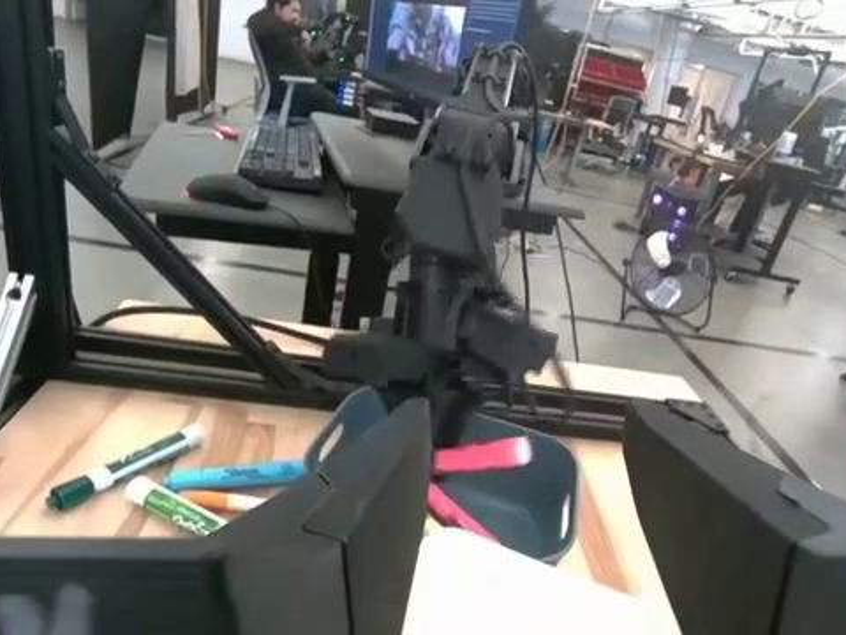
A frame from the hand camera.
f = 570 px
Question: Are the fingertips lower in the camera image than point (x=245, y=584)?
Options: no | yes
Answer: no

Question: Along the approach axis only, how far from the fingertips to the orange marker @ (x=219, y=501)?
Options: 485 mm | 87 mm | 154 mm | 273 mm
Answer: 273 mm

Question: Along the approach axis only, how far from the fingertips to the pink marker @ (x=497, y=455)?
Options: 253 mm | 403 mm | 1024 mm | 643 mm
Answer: 253 mm

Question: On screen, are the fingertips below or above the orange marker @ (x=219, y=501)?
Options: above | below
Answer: above

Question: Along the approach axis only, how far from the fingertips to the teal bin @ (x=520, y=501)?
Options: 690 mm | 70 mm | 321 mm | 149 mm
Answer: 321 mm

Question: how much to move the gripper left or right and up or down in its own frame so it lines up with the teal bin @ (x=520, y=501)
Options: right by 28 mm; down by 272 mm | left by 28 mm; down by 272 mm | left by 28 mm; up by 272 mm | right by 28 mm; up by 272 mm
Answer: right by 28 mm; down by 272 mm

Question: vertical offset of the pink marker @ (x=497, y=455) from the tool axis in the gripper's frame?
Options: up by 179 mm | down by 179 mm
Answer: down by 179 mm

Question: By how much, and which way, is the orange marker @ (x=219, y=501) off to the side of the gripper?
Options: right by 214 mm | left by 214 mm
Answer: left by 214 mm

